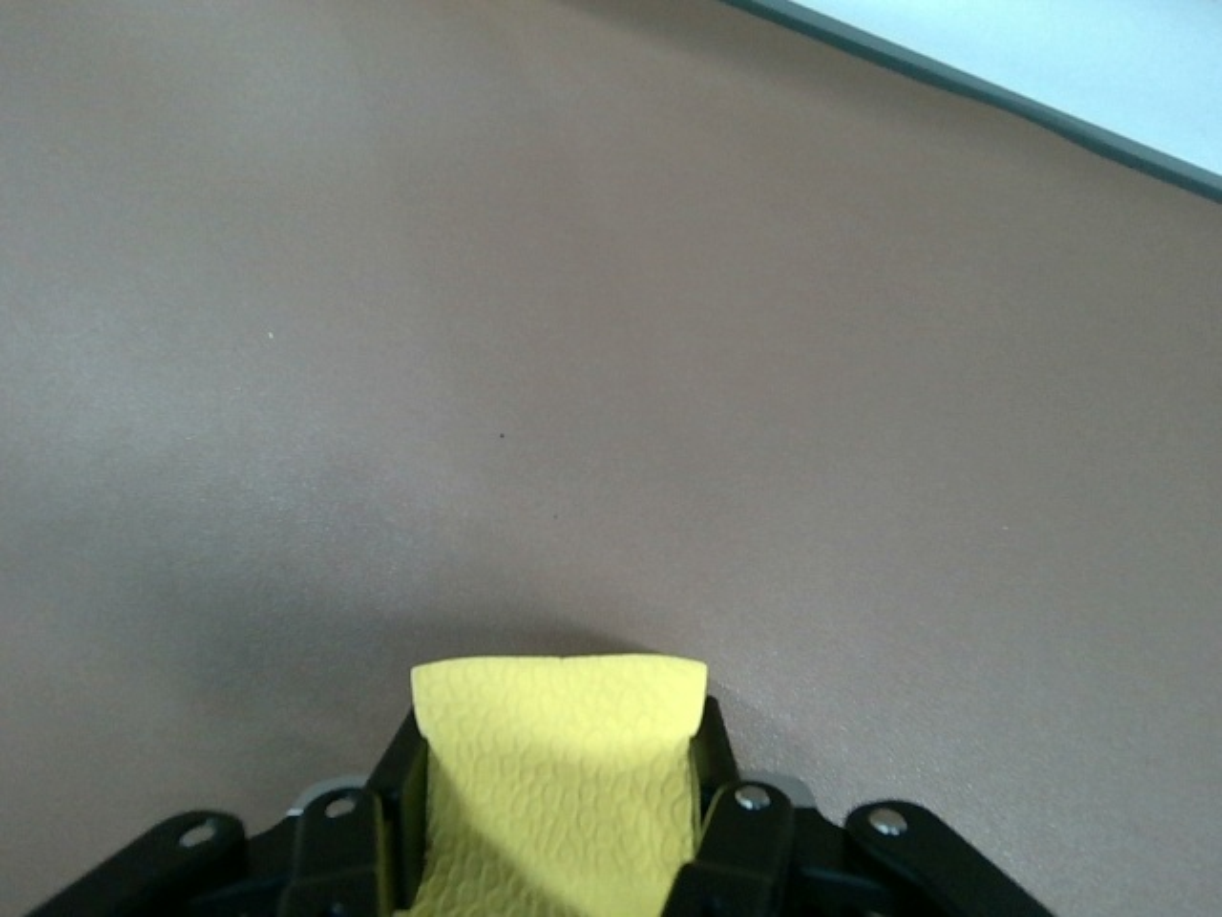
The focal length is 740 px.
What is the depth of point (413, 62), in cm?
26.1
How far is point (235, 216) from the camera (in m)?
0.24
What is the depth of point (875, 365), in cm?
22.3
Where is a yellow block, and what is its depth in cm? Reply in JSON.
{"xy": [562, 782], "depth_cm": 12.6}
